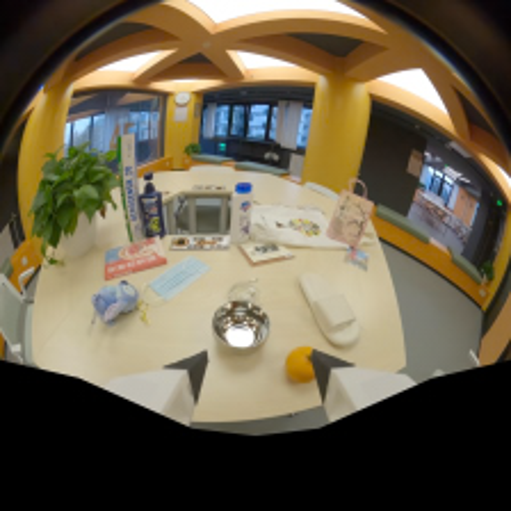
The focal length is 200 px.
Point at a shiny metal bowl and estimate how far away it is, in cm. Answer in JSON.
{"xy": [240, 325], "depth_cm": 41.2}
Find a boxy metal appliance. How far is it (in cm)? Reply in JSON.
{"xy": [201, 213], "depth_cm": 157.6}
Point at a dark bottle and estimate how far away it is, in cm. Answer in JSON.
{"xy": [151, 208], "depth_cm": 59.4}
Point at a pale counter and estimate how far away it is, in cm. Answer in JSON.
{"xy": [377, 343], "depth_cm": 40.6}
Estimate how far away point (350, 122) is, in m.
2.108
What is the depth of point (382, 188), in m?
3.634
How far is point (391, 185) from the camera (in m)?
3.472
